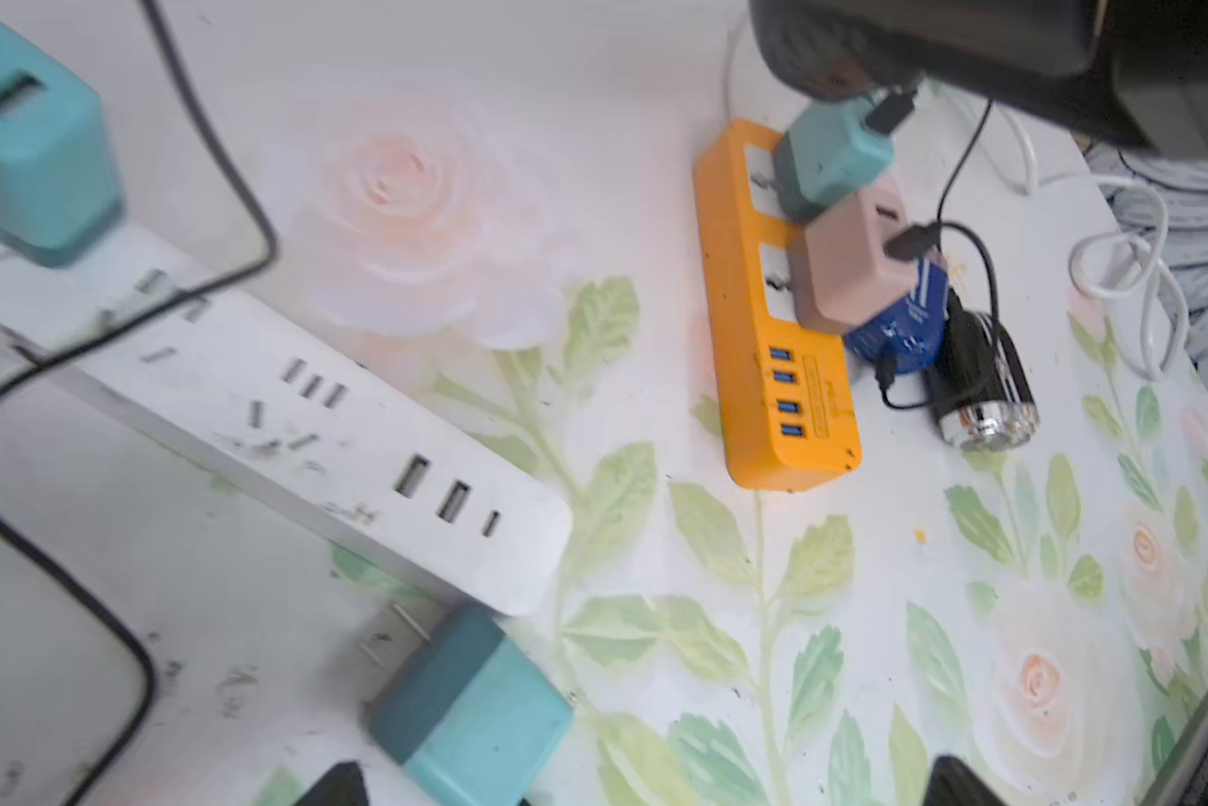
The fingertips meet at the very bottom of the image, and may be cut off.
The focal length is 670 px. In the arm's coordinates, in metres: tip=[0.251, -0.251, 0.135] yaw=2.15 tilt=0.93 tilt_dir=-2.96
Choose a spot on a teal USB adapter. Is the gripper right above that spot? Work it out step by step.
Teal USB adapter: at (476, 722)
Where the gripper would land: (474, 749)
Gap right in the image ≈ 0.000 m
Gap up in the image ≈ 0.007 m
Image right, in the arm's axes = (cos(yaw), sin(yaw)) = (cos(2.15), sin(2.15)) = (-0.547, 0.837)
Image up, in the arm's axes = (-sin(yaw), cos(yaw)) = (-0.837, -0.547)
Move = gap right × image right + gap up × image up = 0.000 × (-0.547, 0.837) + 0.007 × (-0.837, -0.547) = (-0.006, -0.004) m
Target = tip + move = (0.251, -0.251) + (-0.006, -0.004) = (0.245, -0.255) m
Distance to move = √((-0.006)² + (-0.004)²) = 0.007 m
Lined up (within 0.02 m)? 0.007 < 0.02, so yes
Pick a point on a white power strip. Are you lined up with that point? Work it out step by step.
White power strip: at (297, 424)
Where the gripper would land: (474, 749)
Gap right in the image ≈ -0.057 m
Gap up in the image ≈ 0.080 m
Image right, in the arm's axes = (cos(yaw), sin(yaw)) = (cos(2.15), sin(2.15)) = (-0.547, 0.837)
Image up, in the arm's axes = (-sin(yaw), cos(yaw)) = (-0.837, -0.547)
Move = gap right × image right + gap up × image up = -0.057 × (-0.547, 0.837) + 0.080 × (-0.837, -0.547) = (-0.036, -0.091) m
Target = tip + move = (0.251, -0.251) + (-0.036, -0.091) = (0.215, -0.342) m
Distance to move = √((-0.036)² + (-0.091)²) = 0.098 m
Lined up (within 0.02 m)? 0.098 ≥ 0.02, so no
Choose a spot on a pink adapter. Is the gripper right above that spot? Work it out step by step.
Pink adapter: at (854, 280)
Where the gripper would land: (474, 749)
Gap right in the image ≈ 0.129 m
Gap up in the image ≈ 0.158 m
Image right, in the arm's axes = (cos(yaw), sin(yaw)) = (cos(2.15), sin(2.15)) = (-0.547, 0.837)
Image up, in the arm's axes = (-sin(yaw), cos(yaw)) = (-0.837, -0.547)
Move = gap right × image right + gap up × image up = 0.129 × (-0.547, 0.837) + 0.158 × (-0.837, -0.547) = (-0.203, 0.022) m
Target = tip + move = (0.251, -0.251) + (-0.203, 0.022) = (0.048, -0.229) m
Distance to move = √((-0.203)² + 0.022²) = 0.204 m
Lined up (within 0.02 m)? 0.204 ≥ 0.02, so no
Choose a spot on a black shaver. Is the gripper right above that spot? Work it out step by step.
Black shaver: at (983, 394)
Where the gripper would land: (474, 749)
Gap right in the image ≈ 0.250 m
Gap up in the image ≈ 0.148 m
Image right, in the arm's axes = (cos(yaw), sin(yaw)) = (cos(2.15), sin(2.15)) = (-0.547, 0.837)
Image up, in the arm's axes = (-sin(yaw), cos(yaw)) = (-0.837, -0.547)
Move = gap right × image right + gap up × image up = 0.250 × (-0.547, 0.837) + 0.148 × (-0.837, -0.547) = (-0.261, 0.128) m
Target = tip + move = (0.251, -0.251) + (-0.261, 0.128) = (-0.010, -0.123) m
Distance to move = √((-0.261)² + 0.128²) = 0.291 m
Lined up (within 0.02 m)? 0.291 ≥ 0.02, so no
